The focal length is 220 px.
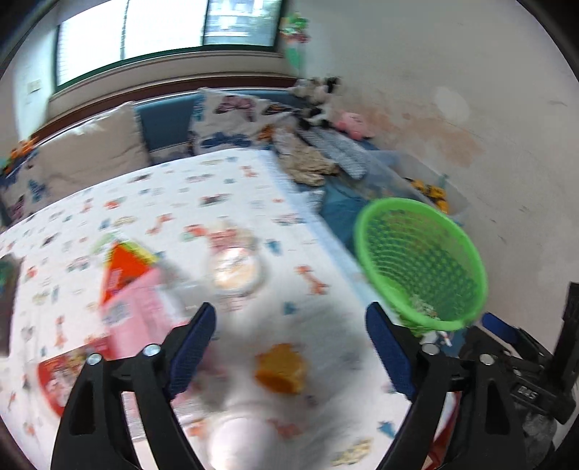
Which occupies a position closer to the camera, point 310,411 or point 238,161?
point 310,411

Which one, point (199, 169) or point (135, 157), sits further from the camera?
point (135, 157)

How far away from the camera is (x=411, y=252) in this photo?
18.25 inches

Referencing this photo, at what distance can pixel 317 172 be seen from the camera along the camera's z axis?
1073 millimetres

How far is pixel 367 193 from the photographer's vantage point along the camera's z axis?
0.904m

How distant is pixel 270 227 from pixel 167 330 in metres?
0.240

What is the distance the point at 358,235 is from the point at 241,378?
0.820 ft

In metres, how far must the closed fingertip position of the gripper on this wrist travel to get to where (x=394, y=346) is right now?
0.069

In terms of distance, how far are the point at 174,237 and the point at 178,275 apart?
7.3cm

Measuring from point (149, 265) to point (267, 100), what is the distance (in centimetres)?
117.6

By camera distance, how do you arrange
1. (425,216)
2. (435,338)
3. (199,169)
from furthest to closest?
(435,338)
(199,169)
(425,216)

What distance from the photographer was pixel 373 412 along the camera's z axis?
0.600 feet

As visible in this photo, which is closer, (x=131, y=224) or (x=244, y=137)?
(x=131, y=224)

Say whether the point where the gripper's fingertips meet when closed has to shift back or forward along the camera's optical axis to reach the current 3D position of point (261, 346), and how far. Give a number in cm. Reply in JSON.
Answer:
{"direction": "forward", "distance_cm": 9.6}

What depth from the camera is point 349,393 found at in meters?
0.199

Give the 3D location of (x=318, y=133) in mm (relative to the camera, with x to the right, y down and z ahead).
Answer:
(167, -641, 1147)

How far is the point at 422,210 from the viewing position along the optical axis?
39.6 centimetres

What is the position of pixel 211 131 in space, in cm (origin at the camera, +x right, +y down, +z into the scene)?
(-38.7, -57.3, 95.9)

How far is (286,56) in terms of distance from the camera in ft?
4.740

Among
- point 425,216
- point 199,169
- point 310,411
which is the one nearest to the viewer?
point 310,411

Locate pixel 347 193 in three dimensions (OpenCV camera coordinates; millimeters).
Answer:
(277, -247, 1008)

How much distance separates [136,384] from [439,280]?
527 mm

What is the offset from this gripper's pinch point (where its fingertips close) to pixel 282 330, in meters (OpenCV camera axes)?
(-0.007, 0.061, 0.112)

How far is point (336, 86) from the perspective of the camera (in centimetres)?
99.8

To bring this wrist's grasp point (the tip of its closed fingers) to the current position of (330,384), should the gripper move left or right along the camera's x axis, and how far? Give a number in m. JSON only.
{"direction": "right", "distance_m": 0.045}

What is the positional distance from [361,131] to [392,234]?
0.849 metres

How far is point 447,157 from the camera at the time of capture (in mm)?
735
